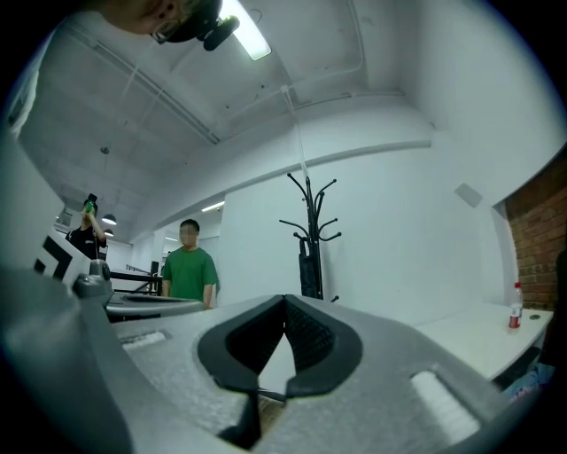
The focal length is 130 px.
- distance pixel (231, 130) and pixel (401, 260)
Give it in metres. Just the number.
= 3.13
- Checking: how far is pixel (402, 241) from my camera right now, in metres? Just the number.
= 0.76
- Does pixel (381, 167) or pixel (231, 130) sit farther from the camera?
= pixel (231, 130)
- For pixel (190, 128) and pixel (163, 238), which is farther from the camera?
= pixel (163, 238)
